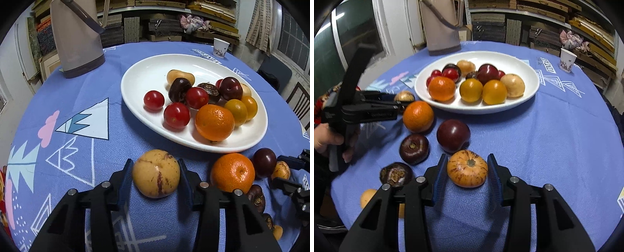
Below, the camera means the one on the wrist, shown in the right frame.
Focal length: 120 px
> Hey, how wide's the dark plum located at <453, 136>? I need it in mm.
Approximately 38 mm
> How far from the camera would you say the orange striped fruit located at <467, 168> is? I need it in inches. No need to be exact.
Approximately 4 in
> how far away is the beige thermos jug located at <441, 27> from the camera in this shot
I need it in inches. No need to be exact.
Approximately 14 in
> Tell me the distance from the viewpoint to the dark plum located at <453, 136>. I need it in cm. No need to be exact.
Approximately 13 cm
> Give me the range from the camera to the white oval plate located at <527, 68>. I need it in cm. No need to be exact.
Approximately 22 cm
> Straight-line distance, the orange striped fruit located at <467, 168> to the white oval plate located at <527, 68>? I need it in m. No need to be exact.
Approximately 0.25 m
